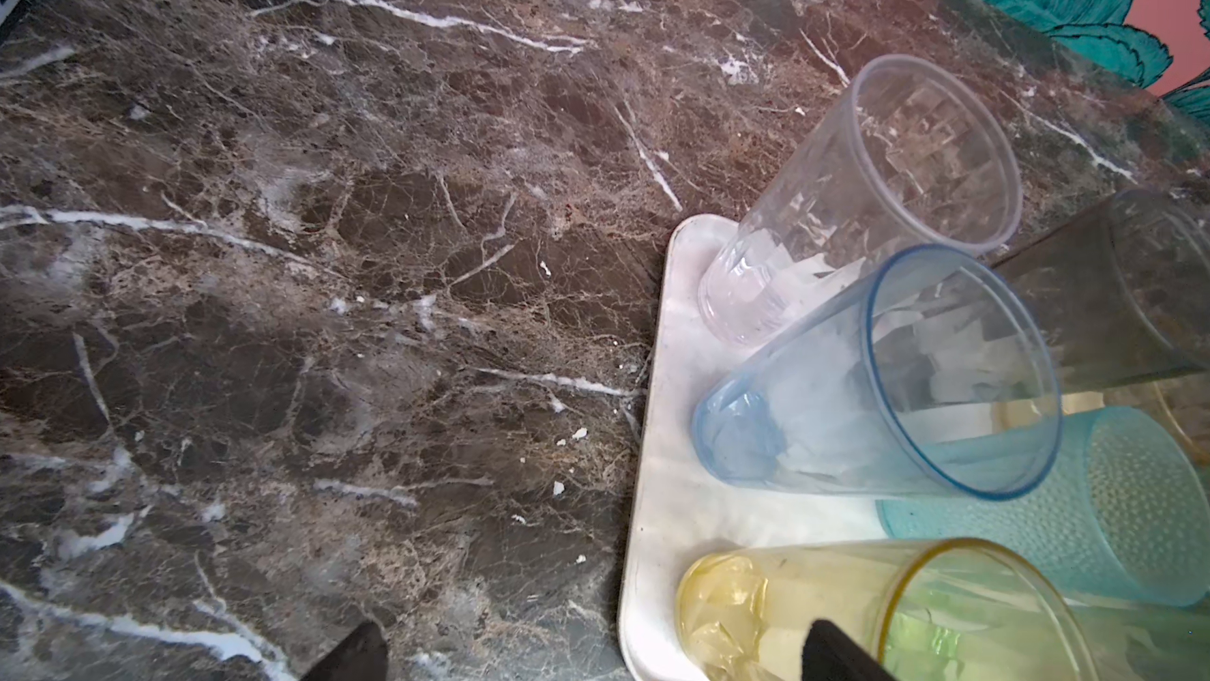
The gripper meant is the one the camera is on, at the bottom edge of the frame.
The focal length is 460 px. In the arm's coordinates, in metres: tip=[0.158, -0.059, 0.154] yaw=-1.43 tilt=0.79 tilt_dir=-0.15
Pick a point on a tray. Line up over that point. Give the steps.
Tray: at (696, 518)
Going straight down, the gripper lands at: (501, 576)
Offset right in the image: about 0.108 m
Offset up in the image: about 0.026 m
Image right, in the arm's axes = (cos(yaw), sin(yaw)) = (cos(-1.43), sin(-1.43)) = (0.140, -0.990)
Image up, in the arm's axes = (-sin(yaw), cos(yaw)) = (0.990, 0.140)
Move = offset right * image right + offset up * image up = 0.108 * (0.140, -0.990) + 0.026 * (0.990, 0.140) = (0.041, -0.103) m
Target = tip + move = (0.158, -0.059) + (0.041, -0.103) = (0.199, -0.162) m
Distance to move = sqrt(0.041^2 + (-0.103)^2) = 0.111 m
Lined up before moving (within 0.02 m)? 0.111 >= 0.02, so no
